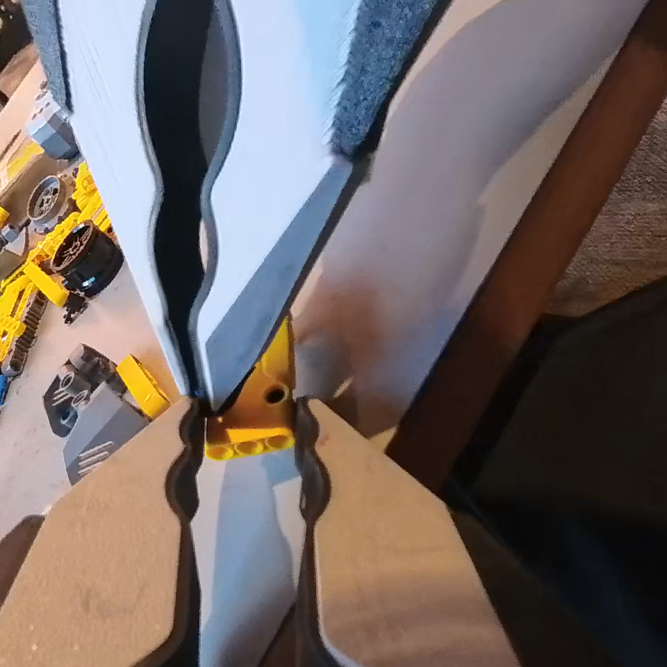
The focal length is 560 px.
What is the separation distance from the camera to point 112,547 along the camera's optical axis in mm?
78

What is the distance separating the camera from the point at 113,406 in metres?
0.170

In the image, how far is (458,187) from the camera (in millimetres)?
179

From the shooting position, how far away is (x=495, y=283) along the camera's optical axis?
0.154 meters

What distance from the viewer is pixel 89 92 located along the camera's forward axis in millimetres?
113

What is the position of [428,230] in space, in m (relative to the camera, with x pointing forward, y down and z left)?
(0.174, -0.026, -0.024)

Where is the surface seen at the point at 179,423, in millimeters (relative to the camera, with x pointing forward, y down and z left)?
(114, 20, 33)

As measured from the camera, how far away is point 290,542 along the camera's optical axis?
0.130 m

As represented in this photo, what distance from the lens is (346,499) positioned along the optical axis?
0.095 m

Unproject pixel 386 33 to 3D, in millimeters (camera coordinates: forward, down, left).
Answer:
(93, -40, -6)

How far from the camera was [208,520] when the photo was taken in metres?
0.148

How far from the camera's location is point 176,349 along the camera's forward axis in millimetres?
127
